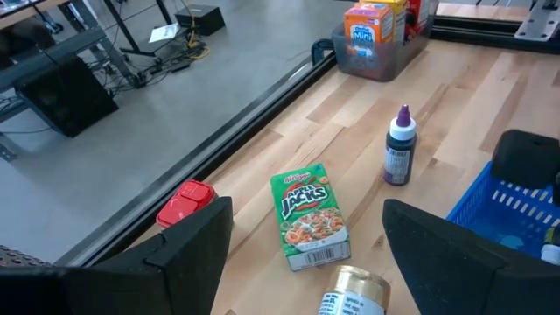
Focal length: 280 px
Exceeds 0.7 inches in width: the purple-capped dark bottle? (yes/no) Yes
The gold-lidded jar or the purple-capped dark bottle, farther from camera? The purple-capped dark bottle
